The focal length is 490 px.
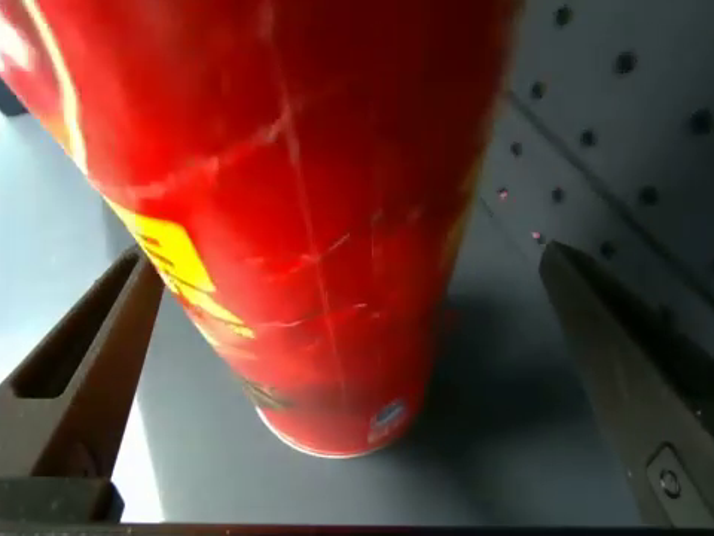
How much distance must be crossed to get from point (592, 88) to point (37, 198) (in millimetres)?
282

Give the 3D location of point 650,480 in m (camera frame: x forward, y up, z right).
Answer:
(0.086, -0.036, 0.050)

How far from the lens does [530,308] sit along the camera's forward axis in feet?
0.711

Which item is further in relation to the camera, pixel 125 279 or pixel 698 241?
pixel 698 241

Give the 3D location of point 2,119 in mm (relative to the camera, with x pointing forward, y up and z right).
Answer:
(307, 99, -237)

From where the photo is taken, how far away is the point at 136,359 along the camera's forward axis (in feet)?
0.330

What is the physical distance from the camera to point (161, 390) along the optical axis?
205 millimetres

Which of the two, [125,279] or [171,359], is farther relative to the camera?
[171,359]

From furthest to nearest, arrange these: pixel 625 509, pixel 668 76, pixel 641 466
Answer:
pixel 625 509
pixel 668 76
pixel 641 466

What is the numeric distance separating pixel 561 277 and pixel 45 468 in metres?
0.108

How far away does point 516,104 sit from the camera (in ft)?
0.579

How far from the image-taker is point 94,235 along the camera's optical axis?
0.252m

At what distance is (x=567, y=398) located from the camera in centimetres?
19.8

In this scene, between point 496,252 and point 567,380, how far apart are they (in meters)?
0.062

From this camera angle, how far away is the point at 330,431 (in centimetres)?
14.2

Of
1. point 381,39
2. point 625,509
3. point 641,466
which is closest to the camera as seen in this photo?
point 381,39

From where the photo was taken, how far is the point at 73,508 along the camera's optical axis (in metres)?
0.060

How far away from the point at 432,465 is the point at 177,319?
0.128 meters

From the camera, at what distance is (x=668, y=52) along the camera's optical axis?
12.2 cm

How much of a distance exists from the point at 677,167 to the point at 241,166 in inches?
4.99

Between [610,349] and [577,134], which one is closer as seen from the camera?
[610,349]

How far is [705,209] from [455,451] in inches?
4.56

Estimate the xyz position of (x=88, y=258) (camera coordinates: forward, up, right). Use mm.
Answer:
(244, 5, -140)
